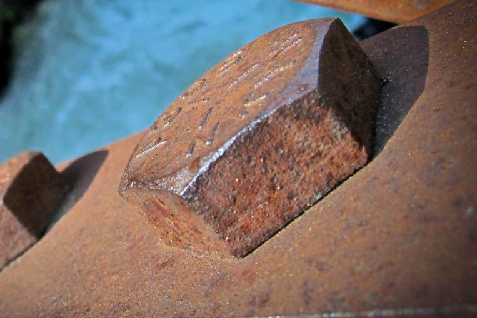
Range to the bolt at [257, 140]? 12.6 cm
how long is the thing, the bolt at [257, 140] 3.8 cm
